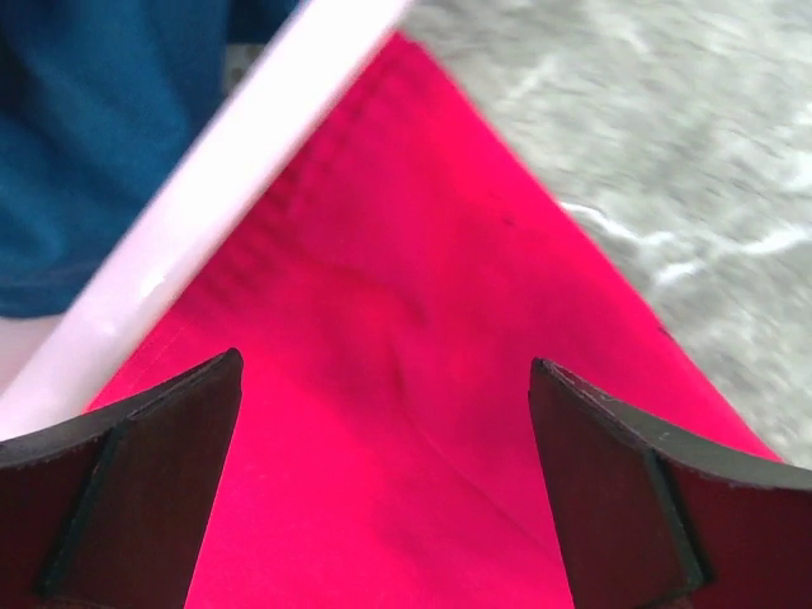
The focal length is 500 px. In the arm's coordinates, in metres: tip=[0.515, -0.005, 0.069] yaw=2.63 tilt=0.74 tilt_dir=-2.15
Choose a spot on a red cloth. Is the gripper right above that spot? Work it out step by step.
Red cloth: pixel (390, 291)
Going straight down, the gripper lands at: (382, 334)
Error right in the image ≈ 0.003 m
Error up in the image ≈ 0.018 m
Image right, in the arm's axes = (cos(yaw), sin(yaw)) = (cos(2.63), sin(2.63)) = (-0.872, 0.490)
Image up, in the arm's axes = (-sin(yaw), cos(yaw)) = (-0.490, -0.872)
Move = error right × image right + error up × image up = 0.003 × (-0.872, 0.490) + 0.018 × (-0.490, -0.872) = (-0.011, -0.014) m
New position = tip + move = (0.515, -0.005) + (-0.011, -0.014) = (0.504, -0.019) m
Length of the move = √((-0.011)² + (-0.014)²) = 0.018 m
Lined up (within 0.02 m)? 0.018 < 0.02, so yes
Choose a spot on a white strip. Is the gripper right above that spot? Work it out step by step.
White strip: pixel (314, 57)
Going straight down, the gripper lands at: (382, 334)
Error right in the image ≈ -0.014 m
Error up in the image ≈ 0.072 m
Image right, in the arm's axes = (cos(yaw), sin(yaw)) = (cos(2.63), sin(2.63)) = (-0.872, 0.490)
Image up, in the arm's axes = (-sin(yaw), cos(yaw)) = (-0.490, -0.872)
Move = error right × image right + error up × image up = -0.014 × (-0.872, 0.490) + 0.072 × (-0.490, -0.872) = (-0.023, -0.070) m
New position = tip + move = (0.515, -0.005) + (-0.023, -0.070) = (0.492, -0.075) m
Length of the move = √((-0.023)² + (-0.070)²) = 0.074 m
Lined up (within 0.02 m)? 0.074 ≥ 0.02, so no
